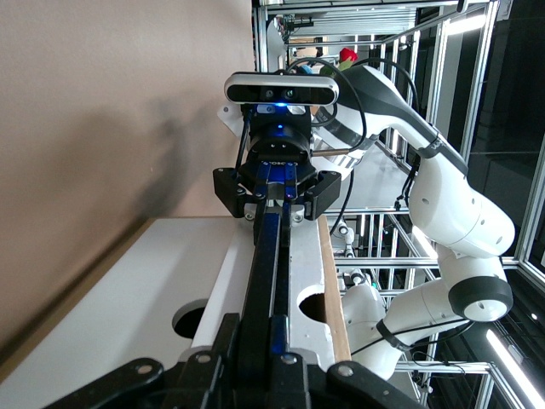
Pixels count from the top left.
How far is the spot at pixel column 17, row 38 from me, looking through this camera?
212 millimetres

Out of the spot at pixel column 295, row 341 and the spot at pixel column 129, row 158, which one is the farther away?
the spot at pixel column 129, row 158

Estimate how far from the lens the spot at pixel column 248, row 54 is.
1152 millimetres

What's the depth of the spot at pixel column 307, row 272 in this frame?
247 millimetres

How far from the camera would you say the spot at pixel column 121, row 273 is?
284 millimetres

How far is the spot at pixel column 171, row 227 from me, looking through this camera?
367 millimetres

